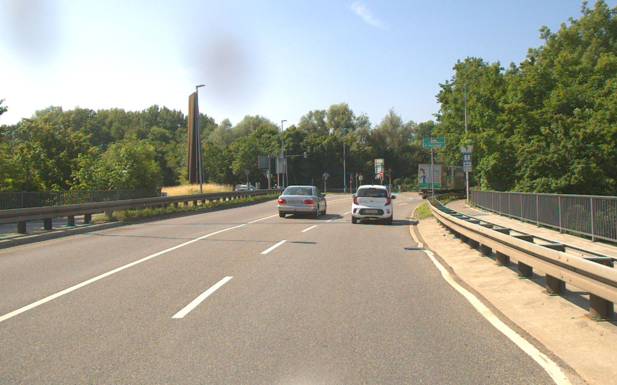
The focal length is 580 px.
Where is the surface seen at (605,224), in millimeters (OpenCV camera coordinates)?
(6364, 659, 12206)

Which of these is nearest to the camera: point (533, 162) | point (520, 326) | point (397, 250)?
point (520, 326)

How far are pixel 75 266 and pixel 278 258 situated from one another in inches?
147

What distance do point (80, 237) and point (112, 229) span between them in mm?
3034

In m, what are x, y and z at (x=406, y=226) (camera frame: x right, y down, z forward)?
(3.56, 1.18, 20.89)

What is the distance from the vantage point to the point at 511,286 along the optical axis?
7.97 metres

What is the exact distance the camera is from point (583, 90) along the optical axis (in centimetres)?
3538

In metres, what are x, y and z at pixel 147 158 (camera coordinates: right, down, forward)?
(-8.54, -1.70, 31.00)

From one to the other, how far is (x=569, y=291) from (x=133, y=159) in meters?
25.9

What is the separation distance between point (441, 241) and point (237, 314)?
29.5 ft

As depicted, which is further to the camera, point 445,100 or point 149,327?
point 445,100

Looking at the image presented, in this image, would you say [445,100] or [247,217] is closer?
[247,217]

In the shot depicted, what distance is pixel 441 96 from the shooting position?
58870mm

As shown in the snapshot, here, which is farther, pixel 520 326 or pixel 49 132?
pixel 49 132

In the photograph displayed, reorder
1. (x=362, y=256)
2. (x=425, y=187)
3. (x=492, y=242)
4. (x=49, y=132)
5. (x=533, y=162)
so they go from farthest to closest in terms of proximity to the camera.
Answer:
(x=425, y=187), (x=49, y=132), (x=533, y=162), (x=362, y=256), (x=492, y=242)

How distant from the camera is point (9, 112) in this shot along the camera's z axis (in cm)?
2151

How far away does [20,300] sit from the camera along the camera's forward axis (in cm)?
747

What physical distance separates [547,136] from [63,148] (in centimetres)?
2774

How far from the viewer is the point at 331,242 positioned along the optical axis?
49.9ft

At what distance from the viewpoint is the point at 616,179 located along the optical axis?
32.2m

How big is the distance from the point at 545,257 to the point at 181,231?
12.6 meters

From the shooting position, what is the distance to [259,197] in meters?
44.6

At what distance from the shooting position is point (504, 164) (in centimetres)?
4076
